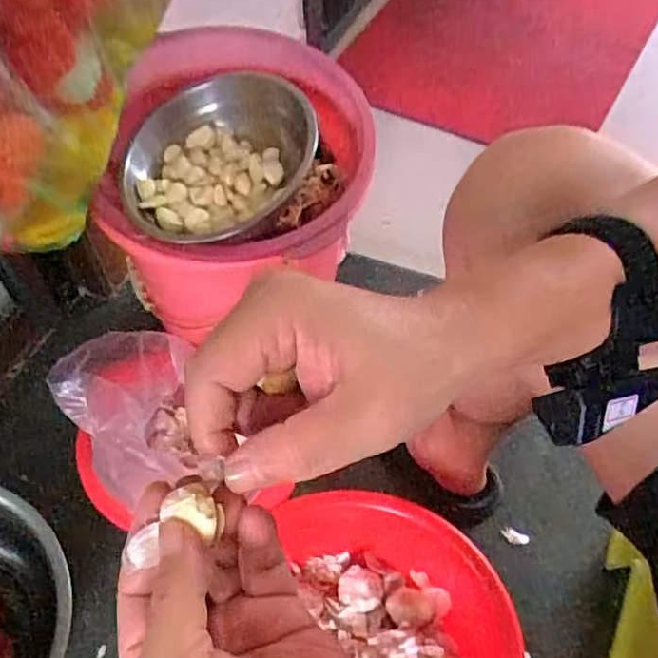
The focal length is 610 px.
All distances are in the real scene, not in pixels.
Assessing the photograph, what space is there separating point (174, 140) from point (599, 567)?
75.9 centimetres

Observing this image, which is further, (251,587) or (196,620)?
(251,587)

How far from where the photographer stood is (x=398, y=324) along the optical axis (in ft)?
0.848

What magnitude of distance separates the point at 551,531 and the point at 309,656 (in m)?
0.675

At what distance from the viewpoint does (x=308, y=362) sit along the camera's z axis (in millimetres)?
234

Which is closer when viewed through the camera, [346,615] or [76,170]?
[76,170]

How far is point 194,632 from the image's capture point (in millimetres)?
190

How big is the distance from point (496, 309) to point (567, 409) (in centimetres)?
8.6

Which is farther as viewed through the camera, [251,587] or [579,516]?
[579,516]

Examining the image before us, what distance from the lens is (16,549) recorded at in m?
0.733

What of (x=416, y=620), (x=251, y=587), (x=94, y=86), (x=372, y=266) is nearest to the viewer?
(x=251, y=587)

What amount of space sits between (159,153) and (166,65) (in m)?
0.166

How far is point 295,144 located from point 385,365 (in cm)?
53.2

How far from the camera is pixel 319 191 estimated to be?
0.729m

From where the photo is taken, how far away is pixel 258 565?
0.243 metres

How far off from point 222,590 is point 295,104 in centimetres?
58.3

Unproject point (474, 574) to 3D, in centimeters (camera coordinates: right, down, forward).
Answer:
(16.8, 28.7, 68.2)

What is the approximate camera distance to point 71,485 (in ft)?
3.118

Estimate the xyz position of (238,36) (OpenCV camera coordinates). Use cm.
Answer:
(-12.3, -36.5, 85.1)

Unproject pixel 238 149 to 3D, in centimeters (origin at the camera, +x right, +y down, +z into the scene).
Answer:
(-10.7, -19.6, 72.9)

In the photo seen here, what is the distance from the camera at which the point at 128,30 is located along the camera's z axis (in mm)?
602

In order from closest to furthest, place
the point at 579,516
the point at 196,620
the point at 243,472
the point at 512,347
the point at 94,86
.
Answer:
the point at 196,620, the point at 243,472, the point at 512,347, the point at 94,86, the point at 579,516

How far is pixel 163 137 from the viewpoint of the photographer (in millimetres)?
744
